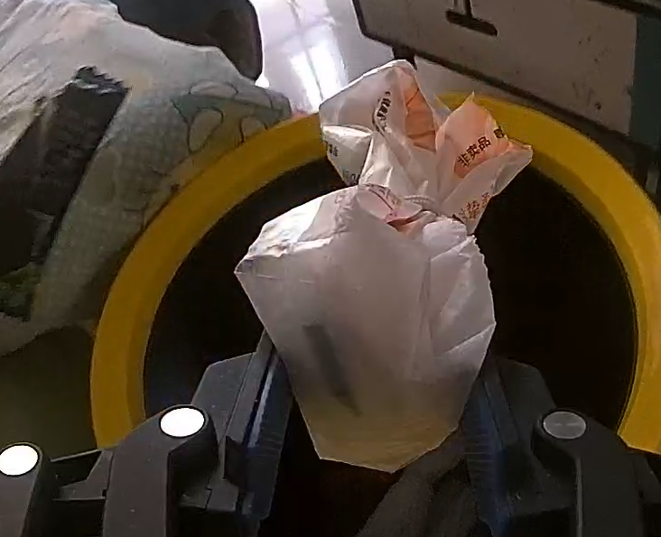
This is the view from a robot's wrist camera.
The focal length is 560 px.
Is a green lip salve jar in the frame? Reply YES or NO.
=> NO.
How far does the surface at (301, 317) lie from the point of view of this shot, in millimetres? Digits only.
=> 98
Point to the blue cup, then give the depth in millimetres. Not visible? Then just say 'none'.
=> none
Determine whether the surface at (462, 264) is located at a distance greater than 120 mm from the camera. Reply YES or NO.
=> NO.
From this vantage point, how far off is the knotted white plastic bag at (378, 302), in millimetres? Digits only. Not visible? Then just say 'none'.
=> 93
